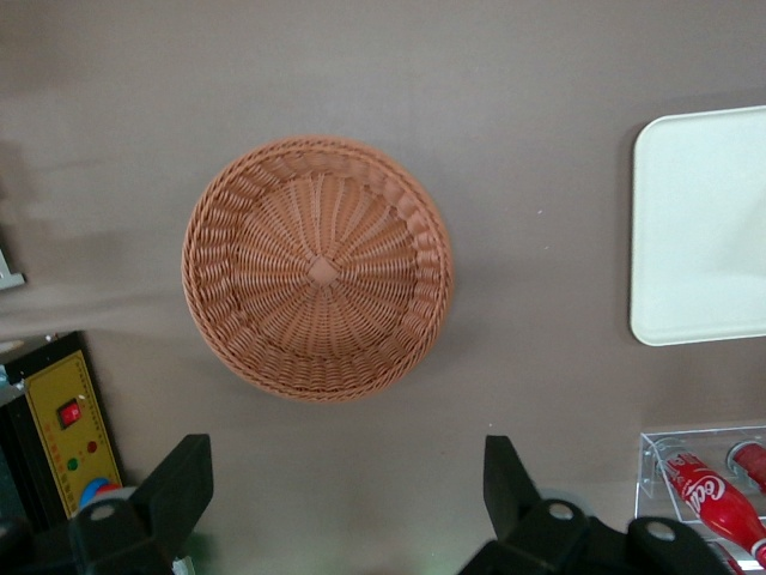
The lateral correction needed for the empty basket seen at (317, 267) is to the left.
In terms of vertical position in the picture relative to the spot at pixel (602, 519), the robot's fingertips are further up.
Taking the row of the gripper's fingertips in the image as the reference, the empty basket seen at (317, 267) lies above it.
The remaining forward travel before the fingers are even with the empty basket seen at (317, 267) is 38.8 cm.
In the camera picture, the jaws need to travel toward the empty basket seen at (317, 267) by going up.
